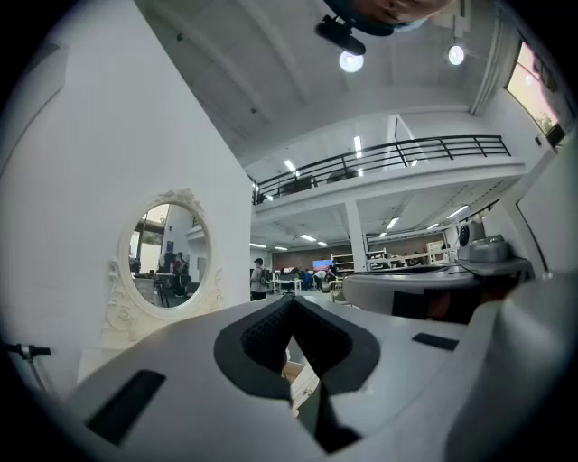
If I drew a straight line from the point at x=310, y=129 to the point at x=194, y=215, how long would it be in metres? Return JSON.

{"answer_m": 3.87}

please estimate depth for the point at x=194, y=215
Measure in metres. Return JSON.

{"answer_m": 0.73}

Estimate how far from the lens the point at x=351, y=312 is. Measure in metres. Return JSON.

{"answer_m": 0.07}

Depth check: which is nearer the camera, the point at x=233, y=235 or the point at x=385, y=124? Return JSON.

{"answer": "point at x=233, y=235"}

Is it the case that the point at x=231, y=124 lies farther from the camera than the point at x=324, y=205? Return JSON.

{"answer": true}

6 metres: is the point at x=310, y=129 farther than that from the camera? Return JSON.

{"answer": false}

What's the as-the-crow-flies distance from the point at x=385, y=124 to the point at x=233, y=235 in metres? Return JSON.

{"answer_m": 5.22}

